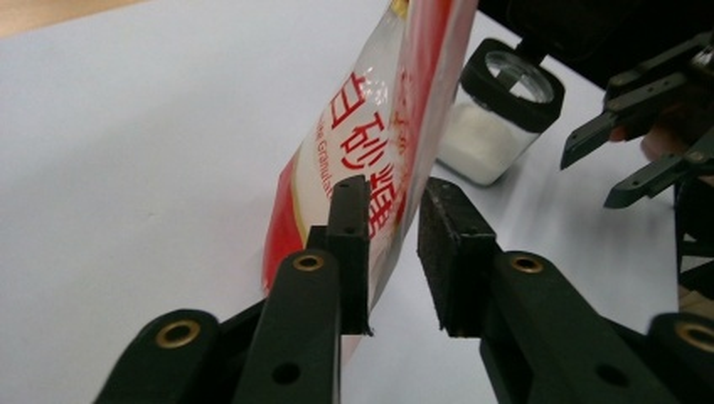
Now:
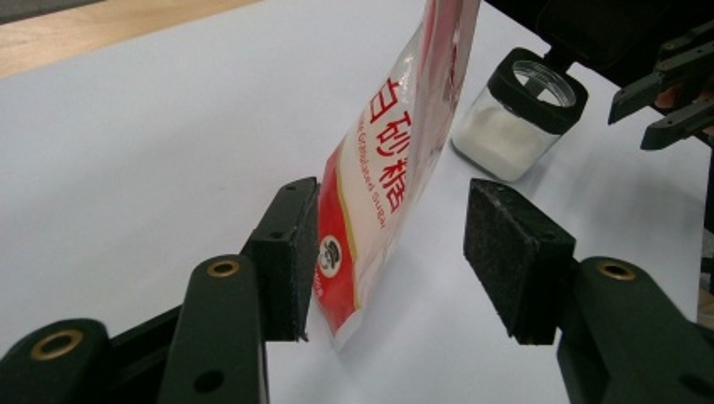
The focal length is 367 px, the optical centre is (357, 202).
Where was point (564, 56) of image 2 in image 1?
[538, 46]
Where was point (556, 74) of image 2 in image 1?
[530, 67]
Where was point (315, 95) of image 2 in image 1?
[263, 95]
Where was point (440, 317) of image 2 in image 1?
[419, 352]
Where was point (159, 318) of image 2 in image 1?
on the gripper
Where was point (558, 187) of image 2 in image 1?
[533, 188]
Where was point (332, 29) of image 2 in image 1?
[281, 20]
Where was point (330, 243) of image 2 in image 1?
hidden
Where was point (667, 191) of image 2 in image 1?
hidden
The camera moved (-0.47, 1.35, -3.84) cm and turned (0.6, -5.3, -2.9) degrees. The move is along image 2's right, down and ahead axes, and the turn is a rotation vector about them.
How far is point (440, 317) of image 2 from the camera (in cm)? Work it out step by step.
In image 1: (419, 352)
Lens distortion: small
Corrected for the turn = (419, 352) rotated by (-0.6, 5.3, 2.9) degrees = (447, 363)
Disparity in y = 363 - 317 = 46 px
Pixels from centre = 363 - 202 = 161 px
Depth = (focal length * move down - pixels from centre * move ahead) / disparity = (367 * 1.35 - 161 * (-3.84)) / 46 = (495.45 - (-618.24)) / 46 = 1113.69 / 46 = 24.2 cm
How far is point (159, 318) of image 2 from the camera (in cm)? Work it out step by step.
In image 1: it moves with the camera, so can't triangulate
Depth by eye ~ 6.9 cm
